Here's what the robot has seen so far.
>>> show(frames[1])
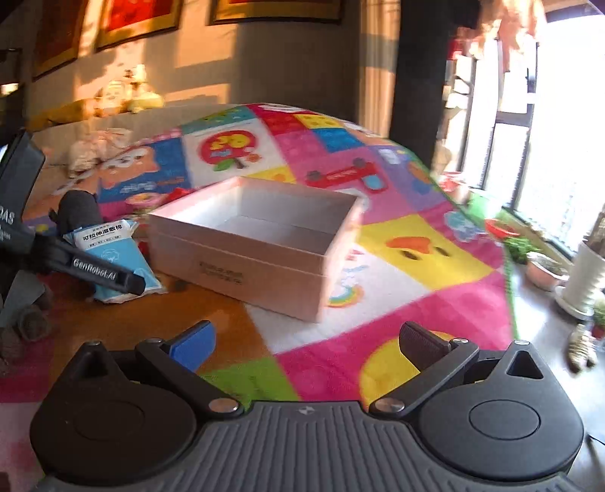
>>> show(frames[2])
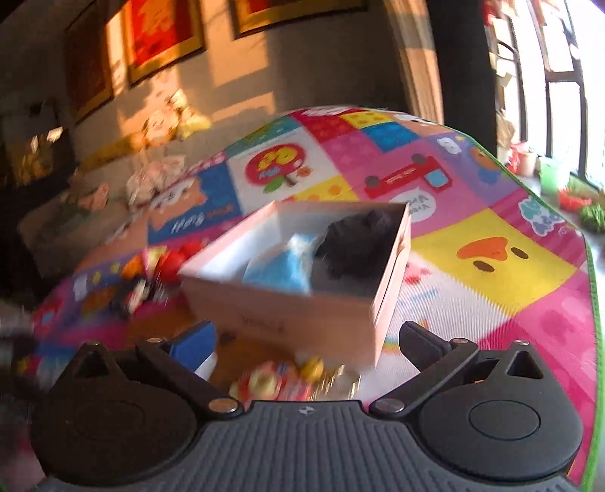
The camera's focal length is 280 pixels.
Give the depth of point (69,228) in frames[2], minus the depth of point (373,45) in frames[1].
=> 0.348 meters
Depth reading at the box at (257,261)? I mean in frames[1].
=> 0.238 meters
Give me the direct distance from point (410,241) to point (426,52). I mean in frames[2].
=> 0.874 meters
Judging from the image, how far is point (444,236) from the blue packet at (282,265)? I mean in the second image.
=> 0.248 meters
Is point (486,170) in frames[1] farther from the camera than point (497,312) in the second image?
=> Yes
